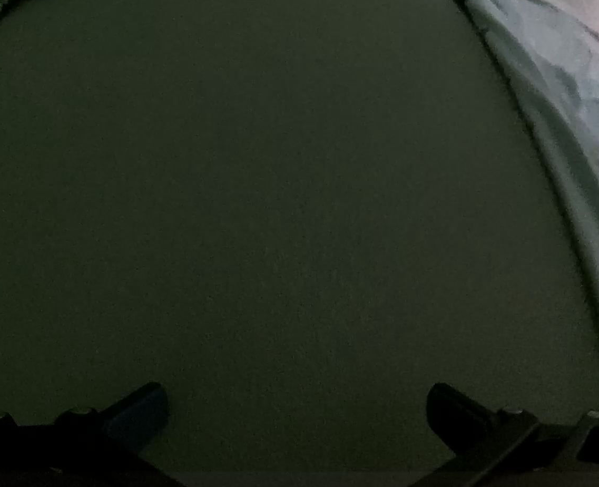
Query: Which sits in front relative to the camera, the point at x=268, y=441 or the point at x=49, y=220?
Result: The point at x=268, y=441
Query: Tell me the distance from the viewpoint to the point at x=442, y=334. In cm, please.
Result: Approximately 20 centimeters
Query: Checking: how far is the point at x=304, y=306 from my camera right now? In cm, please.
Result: Approximately 19 centimeters
